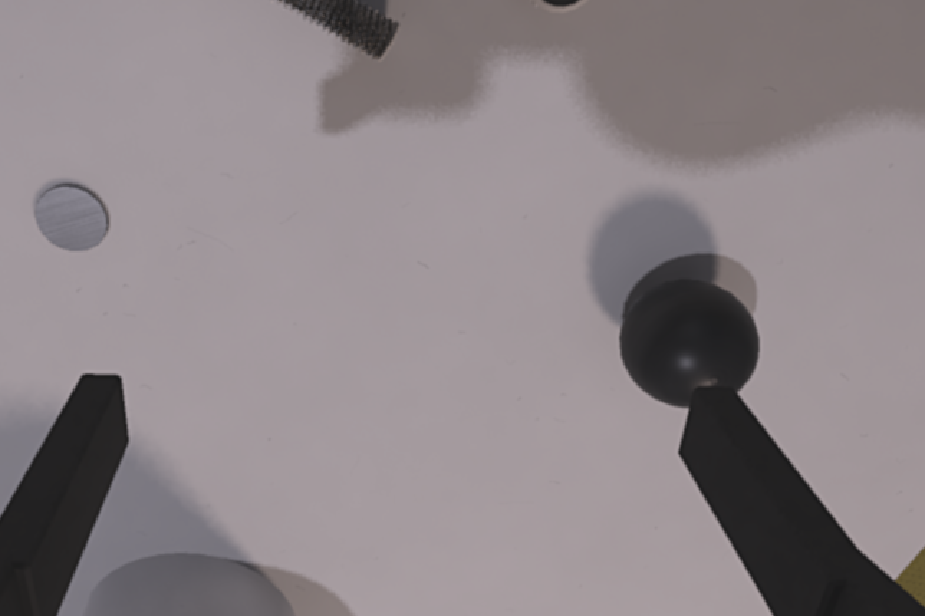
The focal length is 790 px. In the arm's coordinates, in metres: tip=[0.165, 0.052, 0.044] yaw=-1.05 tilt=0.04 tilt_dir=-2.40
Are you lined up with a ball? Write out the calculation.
Ball: pixel (688, 341)
Where the gripper would land: (378, 158)
Error right in the picture ≈ 0.089 m
Error up in the picture ≈ -0.041 m
Picture right, in the arm's axes = (cos(yaw), sin(yaw)) = (cos(-1.05), sin(-1.05)) = (0.498, -0.867)
Picture up, in the arm's axes = (-sin(yaw), cos(yaw)) = (0.867, 0.498)
Move = error right × picture right + error up × picture up = 0.089 × (0.498, -0.867) + (-0.041) × (0.867, 0.498) = (0.009, -0.098) m
Goal = tip + move = (0.165, 0.052) + (0.009, -0.098) = (0.174, -0.046) m
Length of the move = √(0.009² + (-0.098)²) = 0.098 m
Lined up (within 0.02 m)? 0.098 ≥ 0.02, so no
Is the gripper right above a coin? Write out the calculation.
Coin: pixel (72, 217)
Where the gripper would land: (378, 158)
Error right in the picture ≈ -0.094 m
Error up in the picture ≈ -0.021 m
Picture right, in the arm's axes = (cos(yaw), sin(yaw)) = (cos(-1.05), sin(-1.05)) = (0.498, -0.867)
Picture up, in the arm's axes = (-sin(yaw), cos(yaw)) = (0.867, 0.498)
Move = error right × picture right + error up × picture up = -0.094 × (0.498, -0.867) + (-0.021) × (0.867, 0.498) = (-0.065, 0.071) m
Goal = tip + move = (0.165, 0.052) + (-0.065, 0.071) = (0.100, 0.123) m
Length of the move = √((-0.065)² + 0.071²) = 0.096 m
Lined up (within 0.02 m)? 0.096 ≥ 0.02, so no
